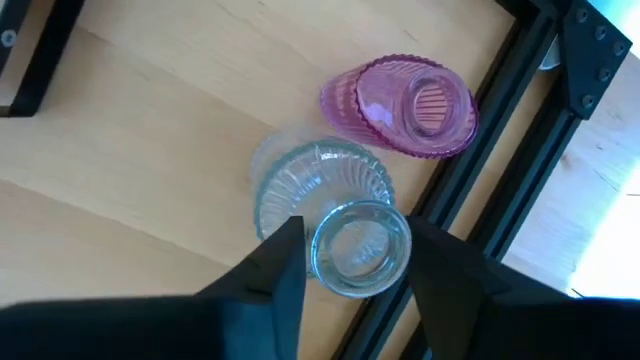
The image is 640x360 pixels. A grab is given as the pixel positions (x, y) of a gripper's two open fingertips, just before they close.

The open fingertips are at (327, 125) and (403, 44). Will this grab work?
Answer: Yes

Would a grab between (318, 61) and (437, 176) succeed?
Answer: Yes

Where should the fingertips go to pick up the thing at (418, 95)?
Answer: [[323, 54], [452, 161]]

